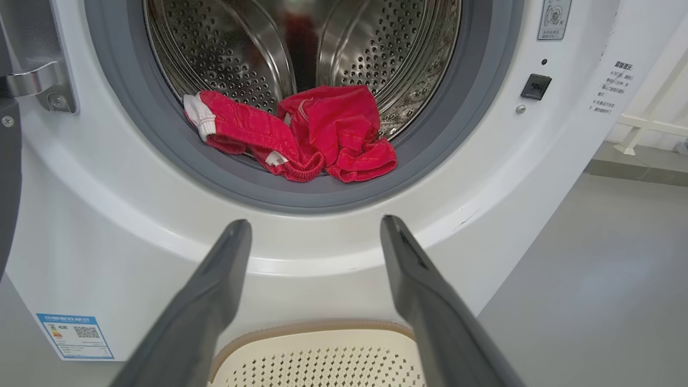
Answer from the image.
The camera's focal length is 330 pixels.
I need to know which of the spot at (330, 102) and the spot at (336, 384) is farther from the camera.
The spot at (336, 384).

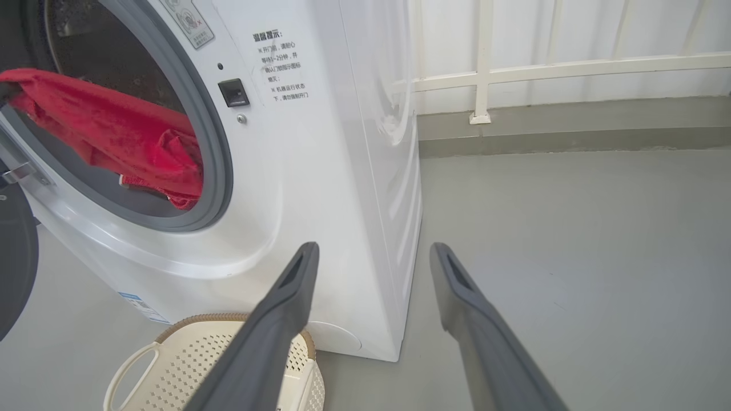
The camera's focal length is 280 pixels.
I need to know which of the small blue label at (136, 297) and the white railing at (571, 65) is farther from the camera.
The white railing.

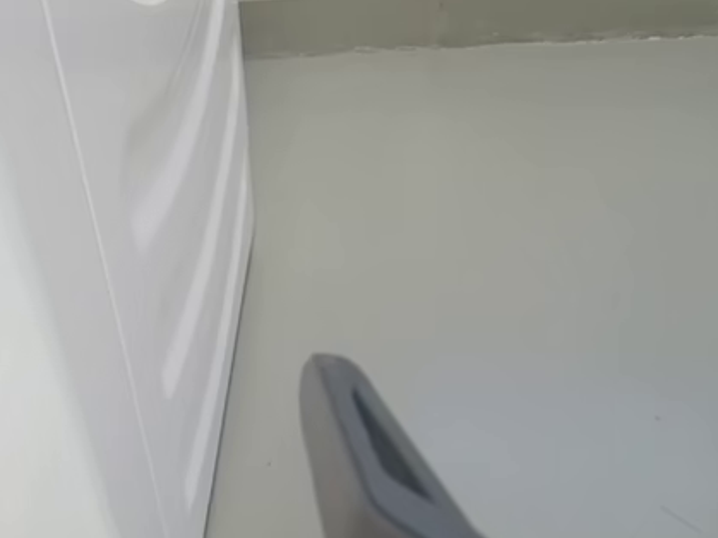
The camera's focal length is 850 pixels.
I need to know which of the spot at (158, 345) and the spot at (463, 300) is farther from the camera.
The spot at (463, 300).

